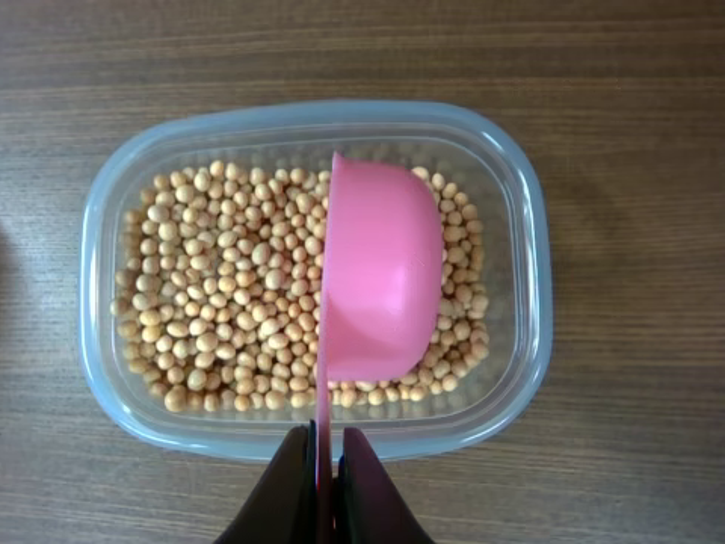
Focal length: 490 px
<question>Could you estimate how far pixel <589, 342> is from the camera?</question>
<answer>22.9 centimetres</answer>
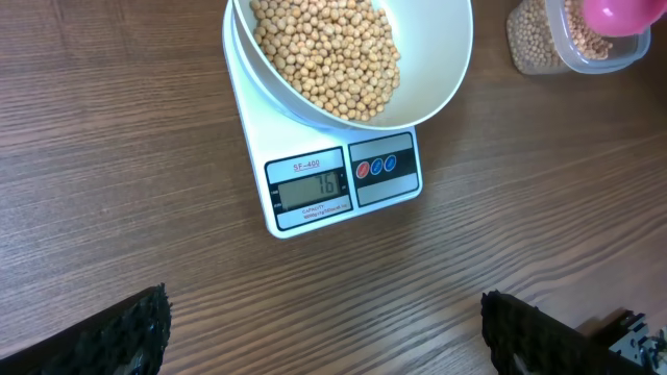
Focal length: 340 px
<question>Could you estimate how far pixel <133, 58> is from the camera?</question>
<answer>24.2 centimetres</answer>
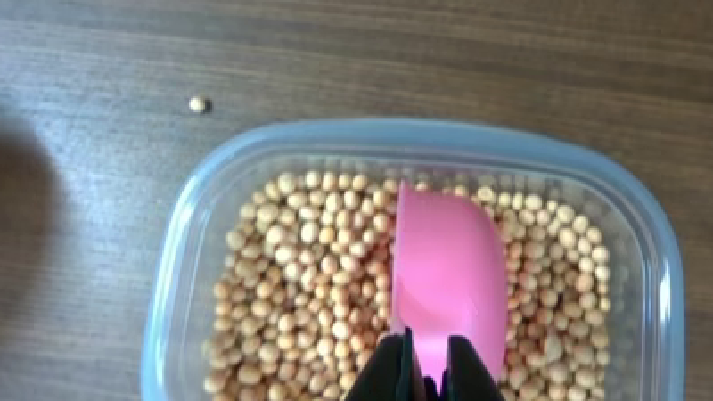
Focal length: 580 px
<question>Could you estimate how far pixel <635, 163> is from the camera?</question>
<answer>23.5 centimetres</answer>
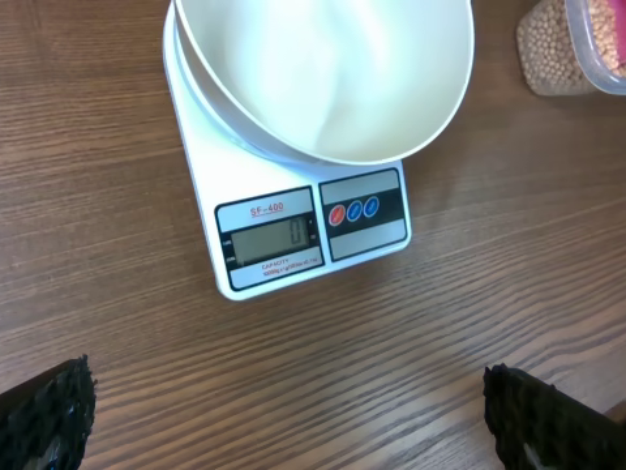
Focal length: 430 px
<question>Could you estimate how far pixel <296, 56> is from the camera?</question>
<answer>26.6 centimetres</answer>
